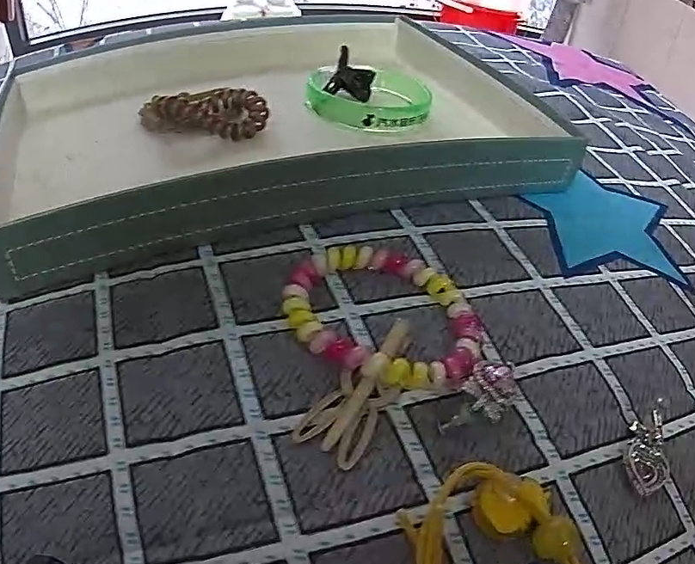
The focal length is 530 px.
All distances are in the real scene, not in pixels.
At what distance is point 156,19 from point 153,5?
0.235 feet

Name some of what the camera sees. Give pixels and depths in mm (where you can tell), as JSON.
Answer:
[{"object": "brown coiled hair tie", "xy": [206, 113]}, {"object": "silver brooch", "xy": [489, 393], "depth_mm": 163}, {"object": "teal tray", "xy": [270, 199], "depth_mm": 207}, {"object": "silver heart pendant", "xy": [648, 462], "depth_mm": 153}, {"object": "green bangle", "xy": [369, 101]}, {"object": "pink-yellow bead bracelet", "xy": [382, 320]}]

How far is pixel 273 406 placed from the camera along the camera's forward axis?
157 mm

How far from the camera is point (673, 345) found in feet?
0.665

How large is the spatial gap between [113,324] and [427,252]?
0.127m

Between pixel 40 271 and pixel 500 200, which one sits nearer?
pixel 40 271

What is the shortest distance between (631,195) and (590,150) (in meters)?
0.053

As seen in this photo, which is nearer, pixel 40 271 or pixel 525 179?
pixel 40 271

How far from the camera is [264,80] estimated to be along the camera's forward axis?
339 mm

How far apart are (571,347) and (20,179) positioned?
10.72 inches

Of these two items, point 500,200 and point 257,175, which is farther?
point 500,200

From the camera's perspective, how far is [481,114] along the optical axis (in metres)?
0.336

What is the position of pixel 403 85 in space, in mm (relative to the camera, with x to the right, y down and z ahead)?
(38, -129, 328)

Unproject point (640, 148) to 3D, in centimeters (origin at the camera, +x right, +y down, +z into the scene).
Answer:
(22.0, -11.3, 35.2)

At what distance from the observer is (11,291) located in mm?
177

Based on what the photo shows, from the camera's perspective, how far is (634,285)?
0.228 m

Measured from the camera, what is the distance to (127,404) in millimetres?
151

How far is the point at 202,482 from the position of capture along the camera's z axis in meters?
0.135
